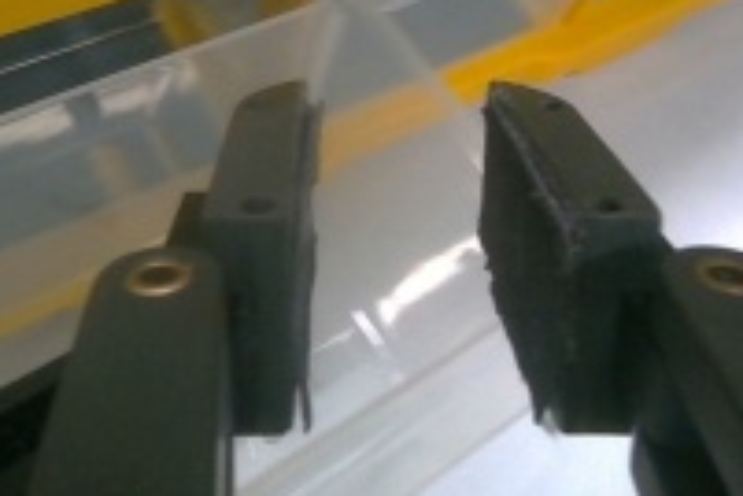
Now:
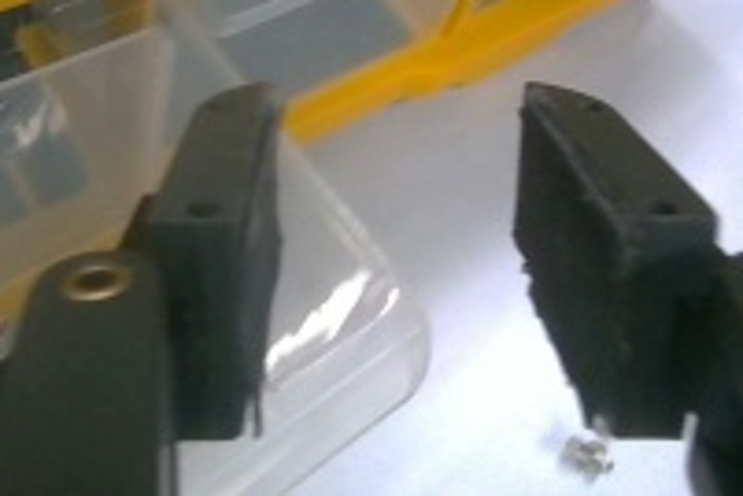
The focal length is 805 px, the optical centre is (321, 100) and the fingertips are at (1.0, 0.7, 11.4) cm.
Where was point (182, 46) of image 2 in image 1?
[351, 19]
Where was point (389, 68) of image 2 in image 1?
[512, 52]
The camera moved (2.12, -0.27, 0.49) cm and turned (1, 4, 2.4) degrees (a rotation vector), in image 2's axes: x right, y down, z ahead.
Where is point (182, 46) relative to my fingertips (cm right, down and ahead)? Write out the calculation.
In image 1: (351, 19)
Lens distortion: small
With the camera's turn undone = (351, 19) rotated by (-1, -4, -2.4) degrees = (292, 33)
Shift in x = 292 - 182 = 110 px
Pixels from centre = 292 - 321 = -29 px
Depth = (focal length * move right - pixels from centre * move ahead) / shift = (805 * 2.12 - (-29) * 0.49) / 110 = (1706.6 - (-14.21)) / 110 = 1720.81 / 110 = 15.6 cm
Right of the camera = (x - centre x) * depth / focal length = (182 - 321) * 15.6 / 805 = -2.7 cm
Down from the camera = (y - centre y) * depth / focal length = (46 - 100) * 15.6 / 805 = -1.0 cm
From the fingertips = (right, down, depth) - fingertips = (-2.7, -1.0, 15.6) - (1.0, 0.7, 11.4) = (-3.7, -1.7, 4.2) cm
Between the fingers? no
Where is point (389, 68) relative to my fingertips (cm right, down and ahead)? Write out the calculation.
In image 1: (512, 52)
Lens distortion: small
With the camera's turn undone = (512, 52) rotated by (-1, -4, -2.4) degrees = (452, 60)
Shift in x = 452 - 389 = 63 px
Pixels from centre = 452 - 321 = 131 px
Depth = (focal length * move right - pixels from centre * move ahead) / shift = (805 * 2.12 - 131 * 0.49) / 63 = (1706.6 - 64.19) / 63 = 1642.41 / 63 = 26.1 cm
Right of the camera = (x - centre x) * depth / focal length = (389 - 321) * 26.1 / 805 = 2.2 cm
Down from the camera = (y - centre y) * depth / focal length = (68 - 100) * 26.1 / 805 = -1.0 cm
From the fingertips = (right, down, depth) - fingertips = (2.2, -1.0, 26.1) - (1.0, 0.7, 11.4) = (1.2, -1.7, 14.7) cm
Between the fingers? no
